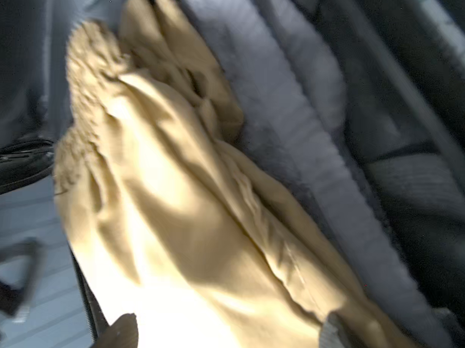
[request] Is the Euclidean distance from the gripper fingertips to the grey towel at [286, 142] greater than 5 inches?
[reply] No
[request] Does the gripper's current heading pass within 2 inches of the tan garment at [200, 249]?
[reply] Yes
